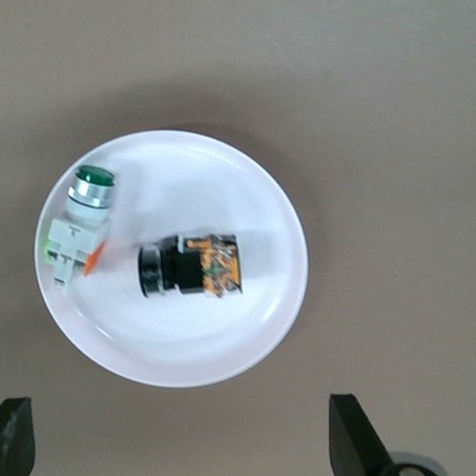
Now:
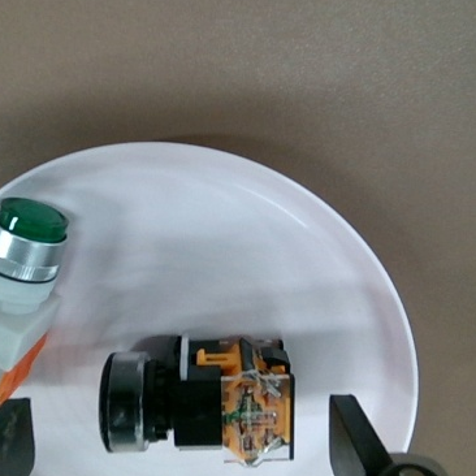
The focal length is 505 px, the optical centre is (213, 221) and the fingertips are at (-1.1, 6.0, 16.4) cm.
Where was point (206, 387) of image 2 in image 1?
[192, 255]
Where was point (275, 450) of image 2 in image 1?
[232, 289]
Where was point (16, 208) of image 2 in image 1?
[88, 170]
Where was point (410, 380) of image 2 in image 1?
[302, 258]
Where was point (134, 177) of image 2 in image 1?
[147, 150]
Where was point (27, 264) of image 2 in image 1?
[97, 198]
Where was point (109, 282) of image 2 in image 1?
[138, 209]
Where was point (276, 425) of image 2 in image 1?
[231, 275]
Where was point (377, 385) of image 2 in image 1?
[287, 259]
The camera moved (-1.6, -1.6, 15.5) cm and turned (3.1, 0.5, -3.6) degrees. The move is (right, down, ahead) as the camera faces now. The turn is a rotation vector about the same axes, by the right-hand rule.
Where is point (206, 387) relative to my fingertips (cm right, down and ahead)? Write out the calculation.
In image 1: (192, 255)
Lens distortion: small
Without the rotation = (192, 255) rotated by (-3.1, -0.5, 3.6) degrees = (185, 281)
Shift in y = 281 - 387 = -106 px
Pixels from centre = 281 - 221 = 60 px
Depth = (focal length * move down - pixels from centre * move ahead) / shift = (505 * (-1.6) - 60 * 15.5) / (-106) = (-808 - 930) / (-106) = -1738 / (-106) = 16.4 cm
Right of the camera = (x - centre x) * depth / focal length = (206 - 213) * 16.4 / 505 = -0.2 cm
Down from the camera = (y - centre y) * depth / focal length = (387 - 221) * 16.4 / 505 = 5.4 cm
Offset = (right, down, depth) - fingertips = (-0.2, 5.4, 16.4) - (-1.1, 6.0, 16.4) = (0.9, -0.6, 0.0) cm
Between the fingers? yes
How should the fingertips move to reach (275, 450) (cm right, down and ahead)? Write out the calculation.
In image 1: (232, 289)
Lens distortion: small
Without the rotation = (232, 289) rotated by (-3.1, -0.5, 3.6) degrees = (223, 318)
Shift in y = 318 - 450 = -132 px
Pixels from centre = 318 - 221 = 97 px
Depth = (focal length * move down - pixels from centre * move ahead) / shift = (505 * (-1.6) - 97 * 15.5) / (-132) = (-808 - 1503.5) / (-132) = -2311.5 / (-132) = 17.5 cm
Right of the camera = (x - centre x) * depth / focal length = (275 - 213) * 17.5 / 505 = 2.1 cm
Down from the camera = (y - centre y) * depth / focal length = (450 - 221) * 17.5 / 505 = 7.9 cm
Offset = (right, down, depth) - fingertips = (2.1, 7.9, 17.5) - (-1.1, 6.0, 16.4) = (3.2, 1.9, 1.1) cm
Between the fingers? no
